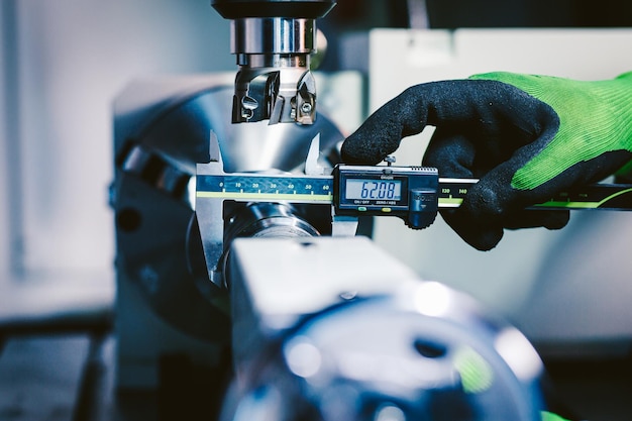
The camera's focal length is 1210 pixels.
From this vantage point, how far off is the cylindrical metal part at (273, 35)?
70.9cm
